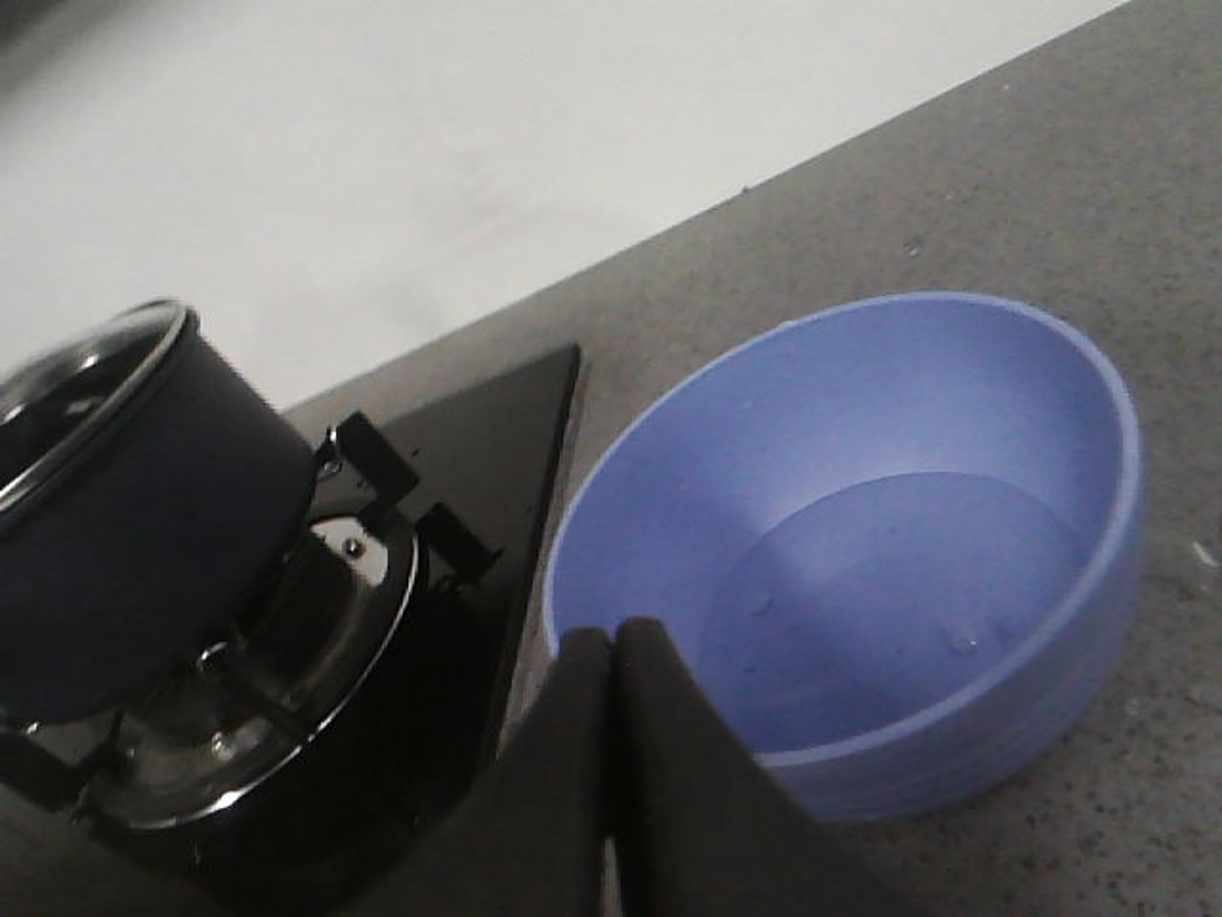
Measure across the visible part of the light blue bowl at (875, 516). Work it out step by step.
Actual size ≈ 13.7 cm
Opposite edges: (669, 395), (1104, 675)
Size in pixels = sqrt((1104 - 669)^2 + (675 - 395)^2) = 517 px
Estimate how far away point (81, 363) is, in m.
0.409
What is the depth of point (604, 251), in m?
0.603
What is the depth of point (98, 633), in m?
0.326
